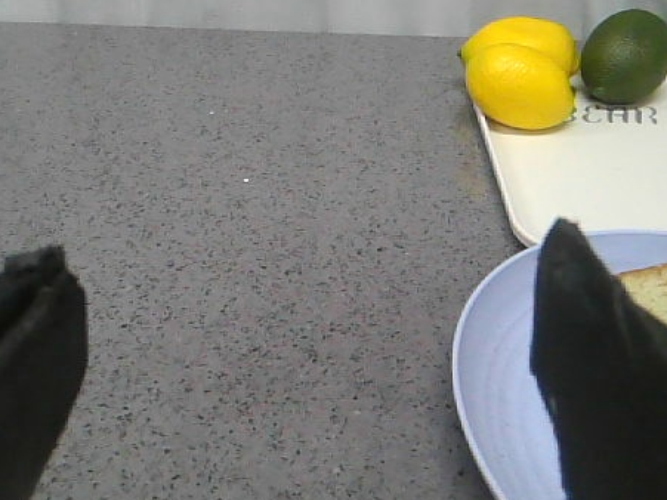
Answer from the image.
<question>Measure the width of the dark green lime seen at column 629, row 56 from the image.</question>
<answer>Roughly 6 centimeters</answer>
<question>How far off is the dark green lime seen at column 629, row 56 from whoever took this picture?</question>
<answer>Roughly 55 centimeters</answer>
